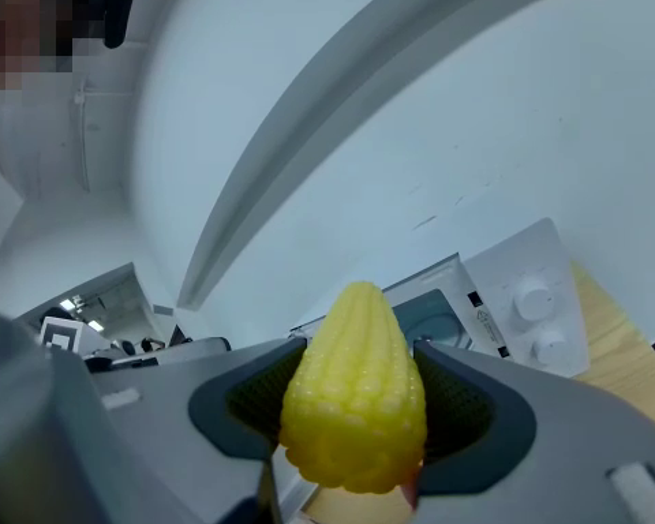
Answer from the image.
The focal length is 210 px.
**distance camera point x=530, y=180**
about 341 millimeters

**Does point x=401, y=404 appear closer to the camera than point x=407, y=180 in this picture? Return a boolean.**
true

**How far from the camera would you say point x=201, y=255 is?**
about 1240 millimeters

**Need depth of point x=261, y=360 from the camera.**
about 86 millimeters

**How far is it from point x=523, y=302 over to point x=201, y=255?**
about 1477 millimeters

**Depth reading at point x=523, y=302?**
about 145 millimeters

